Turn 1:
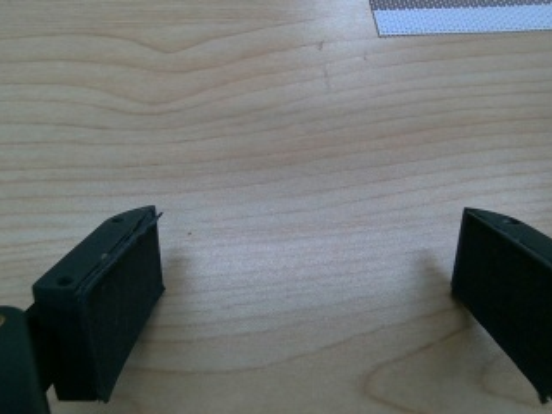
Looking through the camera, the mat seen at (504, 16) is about 147 millimeters away.
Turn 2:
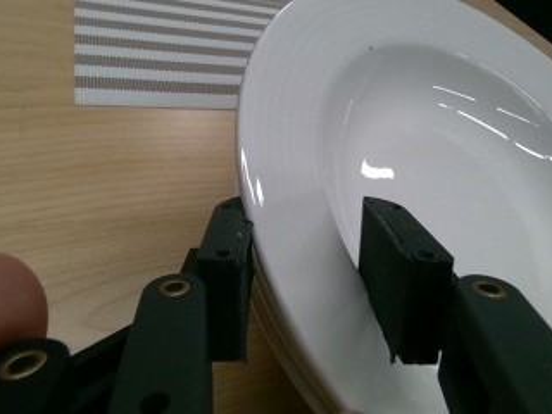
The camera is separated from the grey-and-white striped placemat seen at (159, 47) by 250 millimeters.
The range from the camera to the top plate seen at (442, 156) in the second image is 174 millimeters.
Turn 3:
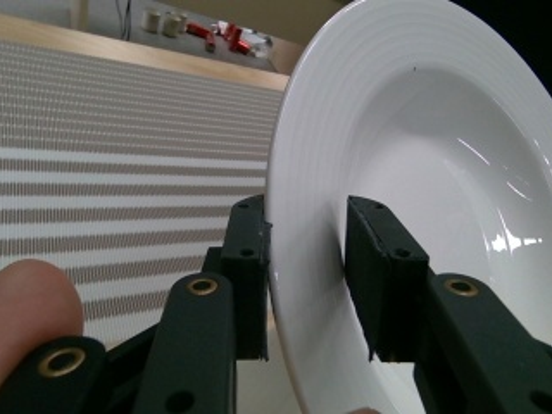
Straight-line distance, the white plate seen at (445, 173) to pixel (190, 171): 200 millimeters.
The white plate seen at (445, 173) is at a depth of 183 millimeters.
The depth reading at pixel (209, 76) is 447 millimeters.
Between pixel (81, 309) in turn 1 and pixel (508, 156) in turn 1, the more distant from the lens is pixel (508, 156) in turn 1.
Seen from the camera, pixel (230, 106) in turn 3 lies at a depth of 418 millimeters.
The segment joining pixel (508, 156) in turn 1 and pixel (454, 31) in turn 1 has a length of 56 millimeters.
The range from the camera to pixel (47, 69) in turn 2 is 206 millimeters.
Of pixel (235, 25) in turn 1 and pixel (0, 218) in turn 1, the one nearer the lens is pixel (0, 218) in turn 1.
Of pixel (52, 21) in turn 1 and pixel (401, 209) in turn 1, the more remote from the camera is pixel (52, 21) in turn 1.
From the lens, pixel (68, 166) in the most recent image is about 259 millimeters away.
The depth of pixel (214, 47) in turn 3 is 2072 millimeters.
